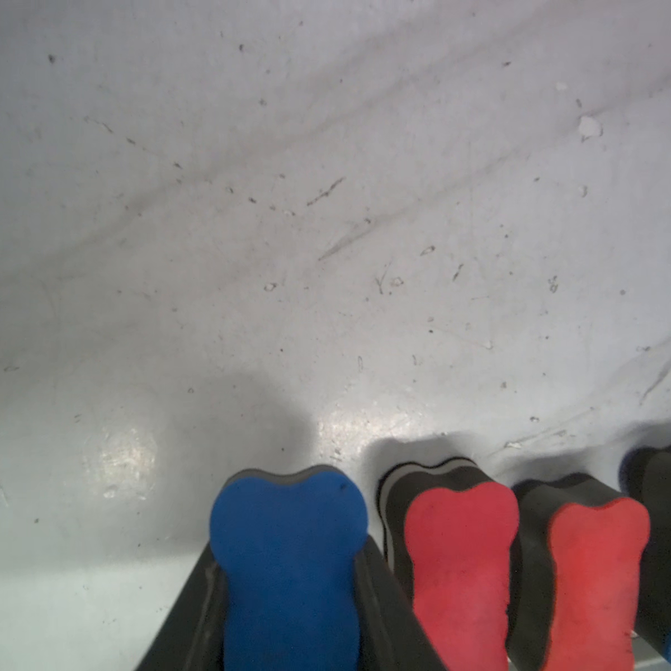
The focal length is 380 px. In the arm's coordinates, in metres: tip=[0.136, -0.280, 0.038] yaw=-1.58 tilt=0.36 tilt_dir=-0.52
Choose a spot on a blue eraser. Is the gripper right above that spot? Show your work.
Blue eraser: at (287, 557)
Where the gripper would land: (282, 550)
Offset right in the image ≈ -0.002 m
Offset up in the image ≈ 0.010 m
Image right, in the arm's axes = (cos(yaw), sin(yaw)) = (cos(-1.58), sin(-1.58)) = (-0.009, -1.000)
Image up, in the arm's axes = (-sin(yaw), cos(yaw)) = (1.000, -0.009)
Move = offset right × image right + offset up × image up = -0.002 × (-0.009, -1.000) + 0.010 × (1.000, -0.009) = (0.010, 0.002) m
New position = tip + move = (0.136, -0.280) + (0.010, 0.002) = (0.146, -0.278) m
Distance to move = √(0.010² + 0.002²) = 0.010 m
Lined up (within 0.02 m)? 0.010 < 0.02, so yes
